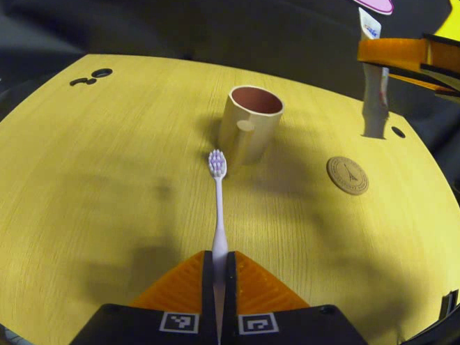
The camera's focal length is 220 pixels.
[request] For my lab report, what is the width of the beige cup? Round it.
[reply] 3 inches
